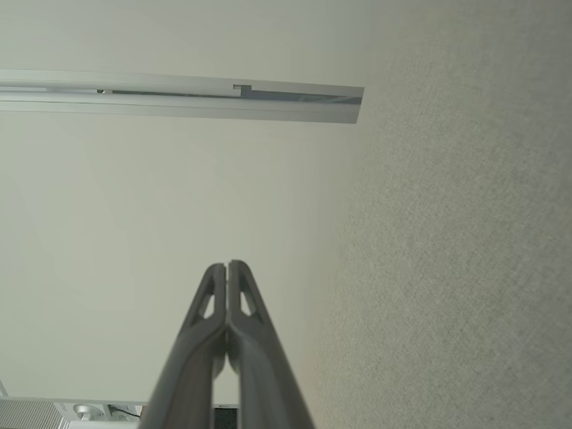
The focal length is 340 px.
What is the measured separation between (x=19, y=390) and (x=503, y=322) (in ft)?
4.668

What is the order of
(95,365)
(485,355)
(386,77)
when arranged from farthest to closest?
1. (95,365)
2. (386,77)
3. (485,355)

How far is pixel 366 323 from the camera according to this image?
0.329 metres

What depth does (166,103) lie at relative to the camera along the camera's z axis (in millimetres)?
680

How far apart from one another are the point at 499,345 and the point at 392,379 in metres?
0.113

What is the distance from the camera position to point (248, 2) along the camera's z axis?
0.623 m

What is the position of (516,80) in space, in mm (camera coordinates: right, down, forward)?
(110, -64, 189)

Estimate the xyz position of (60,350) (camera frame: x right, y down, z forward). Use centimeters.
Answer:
(-70.2, 42.4, 93.7)

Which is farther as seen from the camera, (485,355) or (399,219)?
(399,219)

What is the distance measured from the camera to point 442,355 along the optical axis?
22.3cm

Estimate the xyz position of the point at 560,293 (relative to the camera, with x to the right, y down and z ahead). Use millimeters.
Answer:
(113, 33, 158)

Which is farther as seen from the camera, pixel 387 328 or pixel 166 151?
pixel 166 151

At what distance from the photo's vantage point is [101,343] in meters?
0.943

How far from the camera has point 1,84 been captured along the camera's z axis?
2.004ft

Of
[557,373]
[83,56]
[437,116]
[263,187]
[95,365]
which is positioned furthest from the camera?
[95,365]

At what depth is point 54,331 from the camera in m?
0.900

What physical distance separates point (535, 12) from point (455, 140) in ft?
0.232

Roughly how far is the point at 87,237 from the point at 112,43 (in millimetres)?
445

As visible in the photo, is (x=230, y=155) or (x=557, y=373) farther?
(x=230, y=155)

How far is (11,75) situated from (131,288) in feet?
1.836

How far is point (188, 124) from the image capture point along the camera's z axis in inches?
27.60

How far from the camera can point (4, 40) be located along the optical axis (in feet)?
1.908

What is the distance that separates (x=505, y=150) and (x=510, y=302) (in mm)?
75
